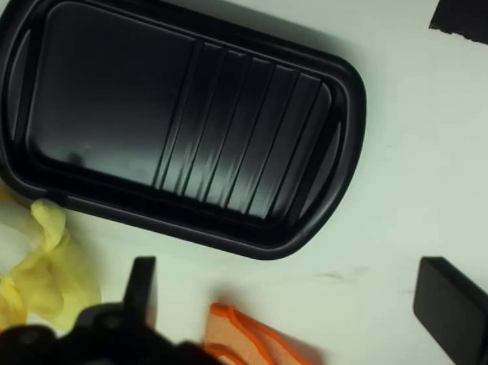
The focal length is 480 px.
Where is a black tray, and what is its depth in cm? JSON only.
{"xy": [174, 122], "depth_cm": 34.4}
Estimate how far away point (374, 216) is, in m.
0.378
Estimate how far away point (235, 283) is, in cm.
40.3
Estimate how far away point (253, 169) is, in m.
0.357
